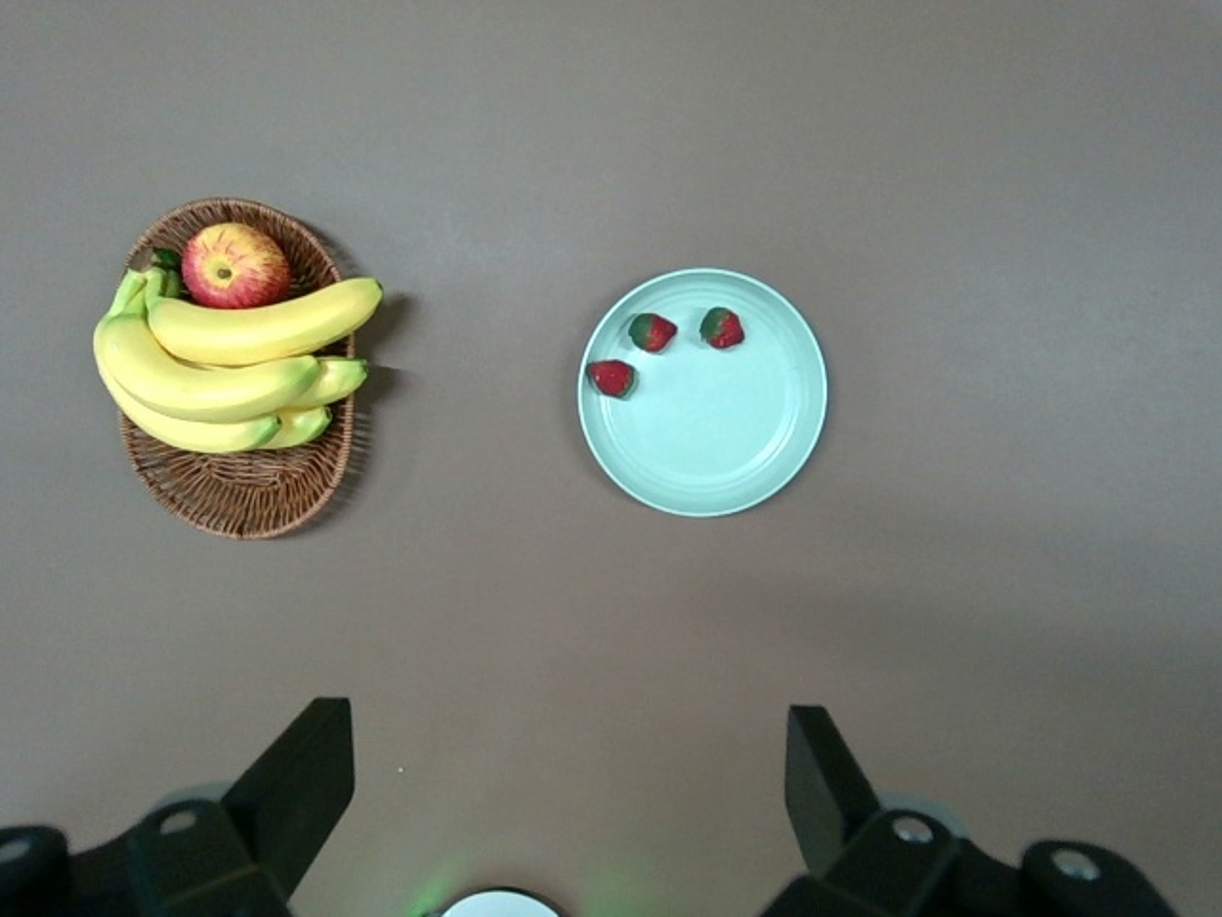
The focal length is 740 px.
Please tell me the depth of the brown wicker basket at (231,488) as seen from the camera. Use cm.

64.7 centimeters

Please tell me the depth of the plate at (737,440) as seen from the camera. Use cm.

61.5 centimeters

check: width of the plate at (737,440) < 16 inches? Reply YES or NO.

YES

